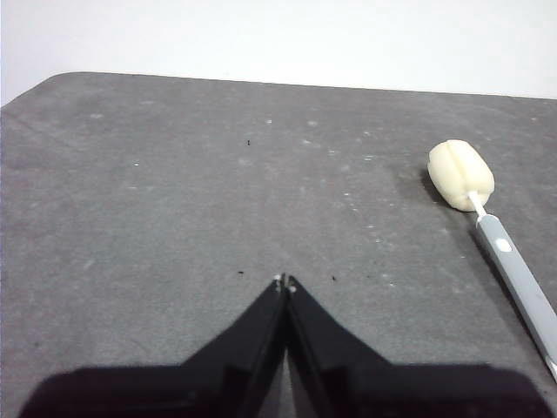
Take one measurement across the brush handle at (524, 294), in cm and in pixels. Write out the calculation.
Real span: about 2.1 cm
Edge pixels: (514, 300), (539, 287)
Span in the image = sqrt((539 - 514)^2 + (300 - 287)^2) = 28 px
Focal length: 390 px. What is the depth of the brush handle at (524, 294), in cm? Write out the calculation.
Distance from the camera = focal length * real span / span in the image = 390 * 2.1 / 28 = 29.2 cm
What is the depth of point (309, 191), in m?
0.415
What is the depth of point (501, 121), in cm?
64.3
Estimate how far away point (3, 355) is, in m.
0.230
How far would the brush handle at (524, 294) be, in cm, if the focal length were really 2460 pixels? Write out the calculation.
Distance from the camera = focal length * real span / span in the image = 2460 * 2.1 / 28 = 184.5 cm
